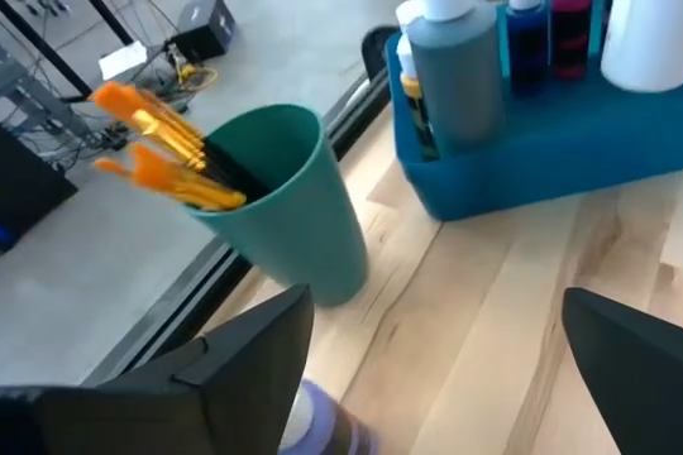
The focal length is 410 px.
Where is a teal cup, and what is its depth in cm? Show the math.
Location: (292, 231)
Opposite edges: (217, 235), (346, 189)
Size in pixels = √((346 − 217)² + (235 − 189)²) = 137 px
True size ≈ 7.2 cm
Depth = focal length × true size / size in pixels = 410 × 7.2 / 137 = 21.5 cm
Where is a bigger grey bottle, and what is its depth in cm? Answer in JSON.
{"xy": [453, 36], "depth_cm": 20.7}
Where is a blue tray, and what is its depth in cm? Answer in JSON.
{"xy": [596, 137], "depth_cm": 25.1}
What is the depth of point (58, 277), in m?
1.746
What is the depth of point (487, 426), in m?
0.218
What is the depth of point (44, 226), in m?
2.013
